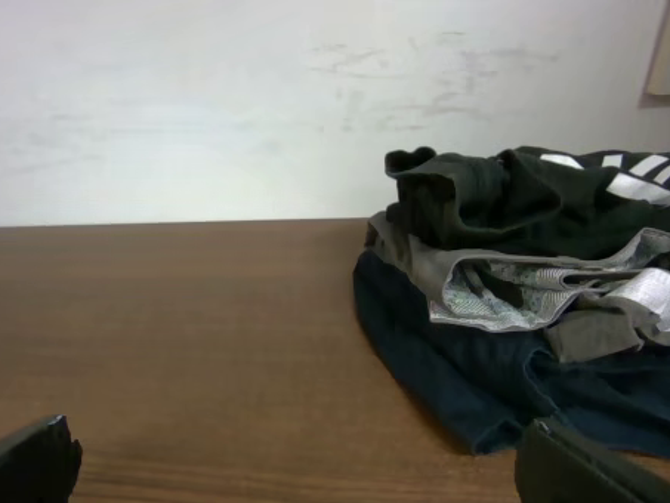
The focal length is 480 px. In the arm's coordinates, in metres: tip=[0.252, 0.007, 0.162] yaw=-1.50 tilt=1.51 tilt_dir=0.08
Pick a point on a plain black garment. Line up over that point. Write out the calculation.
Plain black garment: pixel (660, 400)
Spot straight below the gripper: below the picture
Error right in the picture ≈ 0.217 m
Error up in the picture ≈ 0.157 m
Picture right, in the arm's axes = (cos(yaw), sin(yaw)) = (cos(-1.50), sin(-1.50)) = (0.071, -0.997)
Picture up, in the arm's axes = (-sin(yaw), cos(yaw)) = (0.997, 0.071)
Move = error right × picture right + error up × picture up = 0.217 × (0.071, -0.997) + 0.157 × (0.997, 0.071) = (0.172, -0.205) m
Goal = tip + move = (0.252, 0.007) + (0.172, -0.205) = (0.424, -0.198) m
Length of the move = √(0.172² + (-0.205)²) = 0.268 m
Already lined up (within 0.02 m)? 0.268 ≥ 0.02, so no
